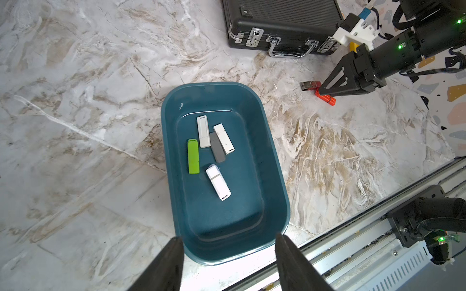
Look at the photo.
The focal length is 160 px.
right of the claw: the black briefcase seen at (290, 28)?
Yes.

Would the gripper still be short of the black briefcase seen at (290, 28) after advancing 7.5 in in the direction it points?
Yes.

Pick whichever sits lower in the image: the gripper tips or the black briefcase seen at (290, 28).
The gripper tips.

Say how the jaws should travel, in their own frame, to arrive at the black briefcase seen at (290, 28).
5.1 in right, then 5.8 in up, then 14.2 in forward.

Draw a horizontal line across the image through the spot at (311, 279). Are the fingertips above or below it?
Above.

